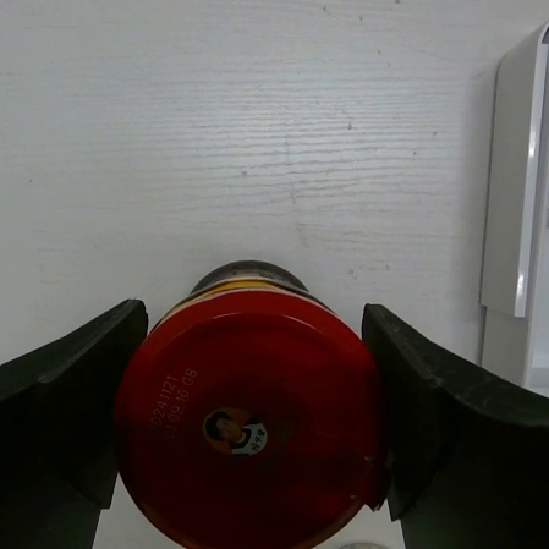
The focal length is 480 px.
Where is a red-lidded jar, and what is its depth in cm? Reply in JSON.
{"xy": [251, 413], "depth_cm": 10.8}
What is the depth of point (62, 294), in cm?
24.6
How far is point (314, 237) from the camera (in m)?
0.245
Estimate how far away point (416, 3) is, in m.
0.240
